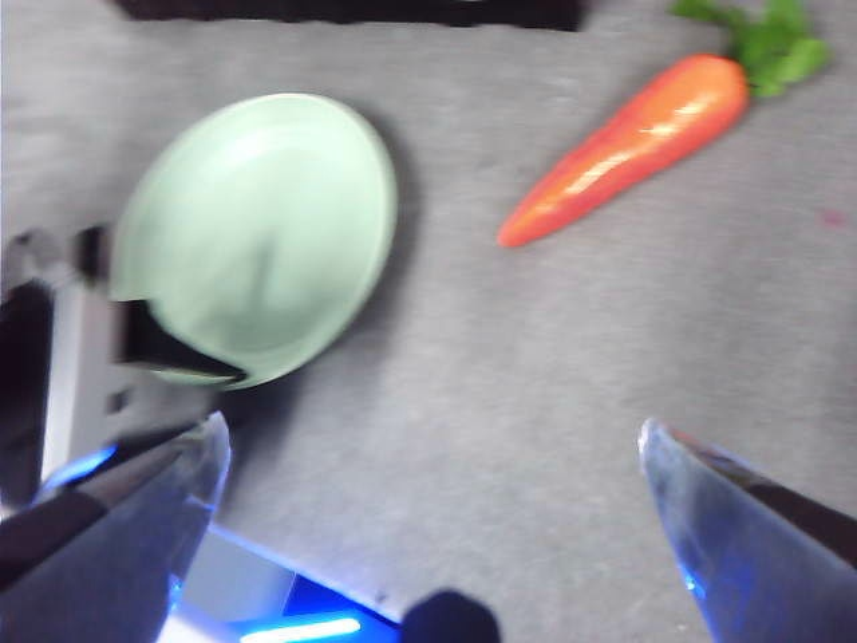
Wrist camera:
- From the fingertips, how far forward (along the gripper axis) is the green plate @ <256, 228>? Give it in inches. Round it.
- 11in
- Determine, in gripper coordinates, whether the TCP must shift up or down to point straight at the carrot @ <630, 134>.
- up
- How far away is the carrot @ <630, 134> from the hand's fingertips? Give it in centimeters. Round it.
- 23cm
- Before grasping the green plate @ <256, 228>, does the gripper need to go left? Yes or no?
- yes
